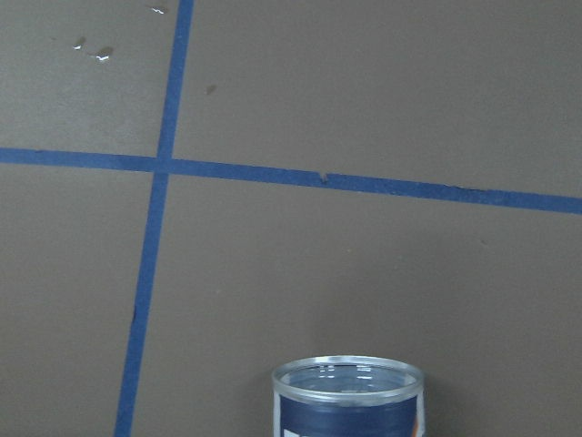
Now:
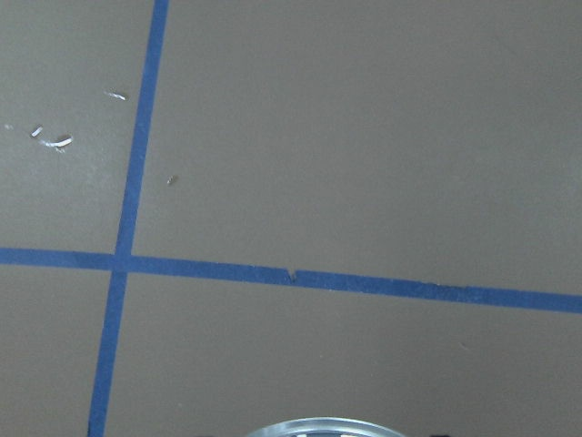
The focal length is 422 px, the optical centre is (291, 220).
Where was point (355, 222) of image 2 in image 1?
[383, 130]
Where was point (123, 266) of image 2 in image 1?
[164, 168]
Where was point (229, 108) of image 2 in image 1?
[264, 22]
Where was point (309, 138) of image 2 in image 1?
[340, 51]
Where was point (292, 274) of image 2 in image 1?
[323, 177]
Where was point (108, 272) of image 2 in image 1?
[151, 173]
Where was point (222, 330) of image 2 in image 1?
[257, 226]
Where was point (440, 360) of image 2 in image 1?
[461, 256]
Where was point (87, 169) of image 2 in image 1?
[129, 79]
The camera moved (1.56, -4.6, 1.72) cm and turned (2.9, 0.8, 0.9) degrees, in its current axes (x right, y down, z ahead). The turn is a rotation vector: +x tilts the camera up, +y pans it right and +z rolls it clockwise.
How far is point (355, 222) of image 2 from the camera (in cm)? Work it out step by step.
In image 1: (383, 130)
Lens distortion: small
With the camera's turn undone = (383, 130) rotated by (-2.9, -0.8, -0.9) degrees = (375, 151)
Parallax in y = 151 − 222 = -71 px
Pixels from centre = 151 − 220 = -69 px
Depth = (focal length × move down − pixels from centre × move ahead) / parallax = (422 × (-4.6) − (-69) × 1.72) / (-71) = (-1941.2 − (-118.68)) / (-71) = -1822.52 / (-71) = 25.7 cm
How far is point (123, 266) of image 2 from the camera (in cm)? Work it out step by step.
In image 1: (164, 168)
Lens distortion: small
With the camera's turn undone = (164, 168) rotated by (-2.9, -0.8, -0.9) degrees = (158, 191)
Parallax in y = 191 − 266 = -75 px
Pixels from centre = 191 − 220 = -29 px
Depth = (focal length × move down − pixels from centre × move ahead) / parallax = (422 × (-4.6) − (-29) × 1.72) / (-75) = (-1941.2 − (-49.88)) / (-75) = -1891.32 / (-75) = 25.2 cm
